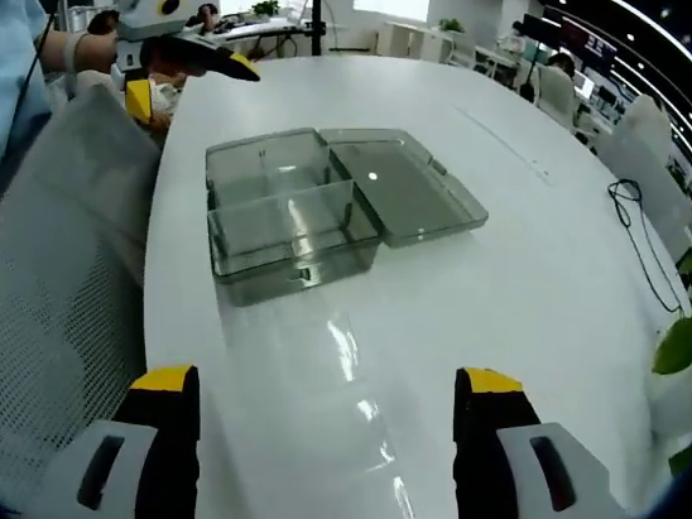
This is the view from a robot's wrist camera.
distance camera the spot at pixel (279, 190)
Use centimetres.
Maybe 25.8 cm.
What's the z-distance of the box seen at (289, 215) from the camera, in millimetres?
Maybe 199 mm.
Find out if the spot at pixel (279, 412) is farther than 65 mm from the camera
Yes
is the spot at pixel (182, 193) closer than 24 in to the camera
Yes
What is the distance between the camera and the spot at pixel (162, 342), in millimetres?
157 mm or so.
